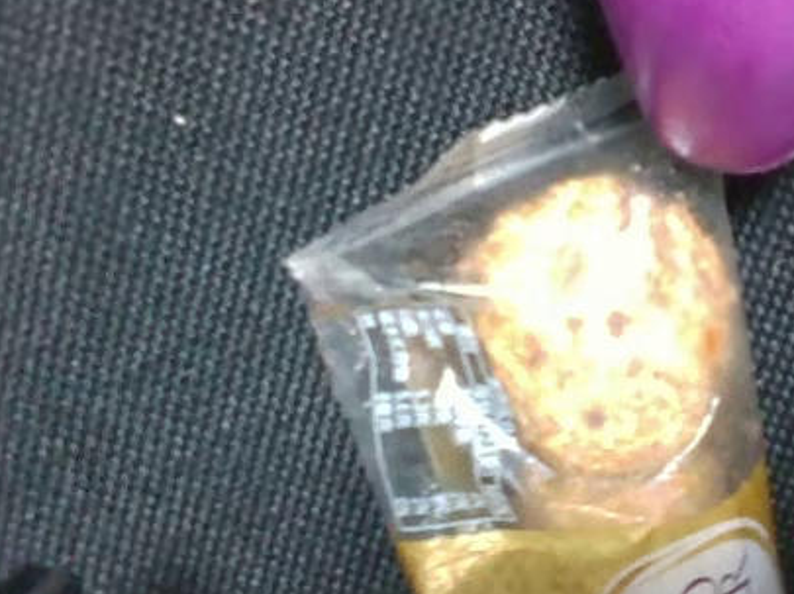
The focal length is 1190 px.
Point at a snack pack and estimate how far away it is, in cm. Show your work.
Position in the image: (530, 320)
Endpoints: (399, 549), (760, 423)
Size in the image = √((760 − 399)² + (549 − 423)²) = 382 px
Actual size ≈ 4.6 cm
Distance = focal length × actual size ÷ size in the image = 1190 × 4.6 ÷ 382 = 14.3 cm
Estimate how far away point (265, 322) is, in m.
0.16
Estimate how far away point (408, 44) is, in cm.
14.9
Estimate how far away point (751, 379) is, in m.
0.14
